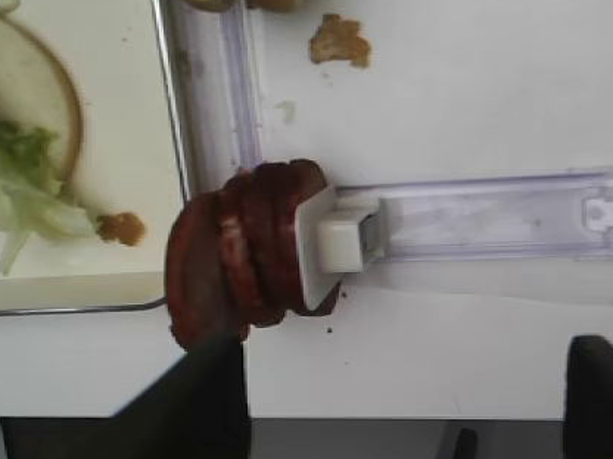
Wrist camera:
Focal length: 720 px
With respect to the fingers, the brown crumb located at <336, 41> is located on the left.
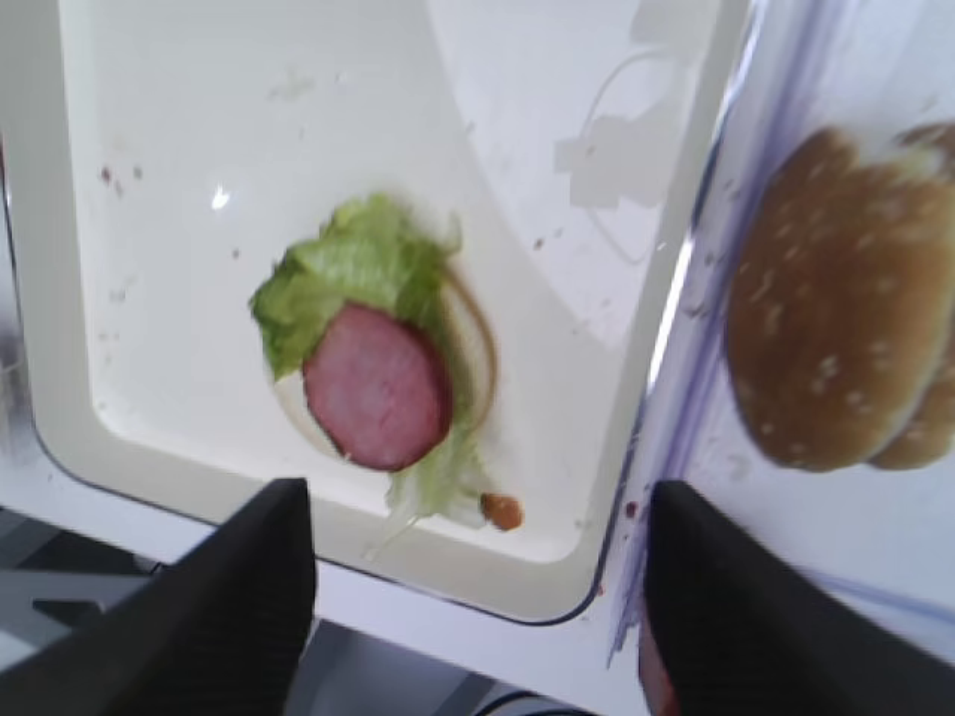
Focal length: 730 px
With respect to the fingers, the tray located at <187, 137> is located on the left.
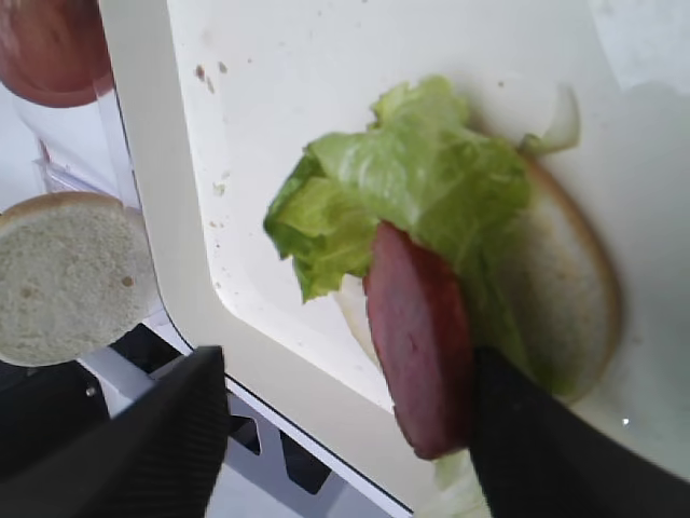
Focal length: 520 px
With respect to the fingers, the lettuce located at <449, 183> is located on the right.
